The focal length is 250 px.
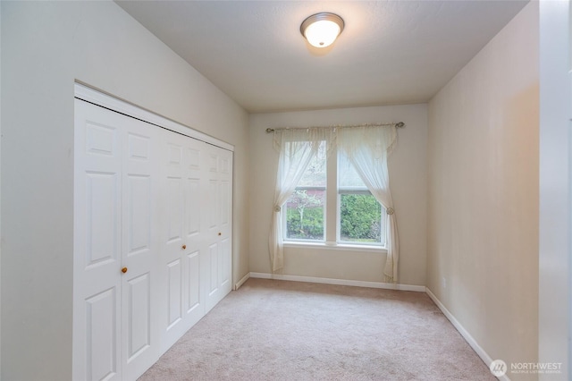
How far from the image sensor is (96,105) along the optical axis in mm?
1533

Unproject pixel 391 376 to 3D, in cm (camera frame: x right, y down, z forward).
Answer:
(81, 142, 189)

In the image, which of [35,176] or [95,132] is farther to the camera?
[95,132]

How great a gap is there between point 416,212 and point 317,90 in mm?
2161

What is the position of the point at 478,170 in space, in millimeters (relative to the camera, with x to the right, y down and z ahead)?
(1672, -175, 2158)

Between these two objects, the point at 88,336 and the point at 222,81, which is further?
the point at 222,81

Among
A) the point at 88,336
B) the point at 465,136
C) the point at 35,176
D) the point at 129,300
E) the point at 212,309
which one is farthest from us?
the point at 212,309

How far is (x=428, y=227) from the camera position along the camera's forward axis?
341 centimetres

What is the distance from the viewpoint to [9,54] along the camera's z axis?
3.66ft

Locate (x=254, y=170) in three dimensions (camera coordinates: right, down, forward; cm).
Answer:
(-51, -32, 400)

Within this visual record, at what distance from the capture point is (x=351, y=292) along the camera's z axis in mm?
3459

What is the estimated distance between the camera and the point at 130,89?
174 cm

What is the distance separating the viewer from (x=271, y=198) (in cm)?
394

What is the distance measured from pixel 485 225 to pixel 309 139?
2.40 m

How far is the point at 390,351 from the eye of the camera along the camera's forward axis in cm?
220

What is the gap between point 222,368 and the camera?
196cm

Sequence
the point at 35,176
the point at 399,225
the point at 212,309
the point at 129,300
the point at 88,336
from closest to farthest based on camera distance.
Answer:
the point at 35,176, the point at 88,336, the point at 129,300, the point at 212,309, the point at 399,225

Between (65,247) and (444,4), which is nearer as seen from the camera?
(65,247)

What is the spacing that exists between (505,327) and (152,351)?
2.67 meters

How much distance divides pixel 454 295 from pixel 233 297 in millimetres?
2551

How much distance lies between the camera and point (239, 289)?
139 inches

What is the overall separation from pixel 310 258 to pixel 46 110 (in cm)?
334

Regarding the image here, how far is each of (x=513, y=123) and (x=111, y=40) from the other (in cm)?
274
